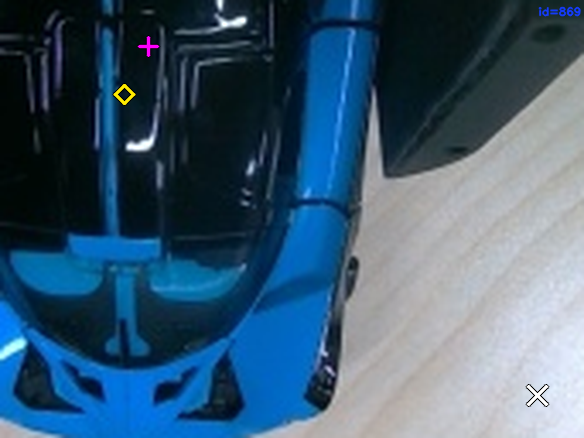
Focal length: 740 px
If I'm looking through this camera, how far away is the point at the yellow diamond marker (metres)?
0.076 m

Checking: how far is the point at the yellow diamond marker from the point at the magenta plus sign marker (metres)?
0.006 m

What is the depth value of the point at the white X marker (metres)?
0.160 m

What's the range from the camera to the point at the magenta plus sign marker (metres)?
0.074 m

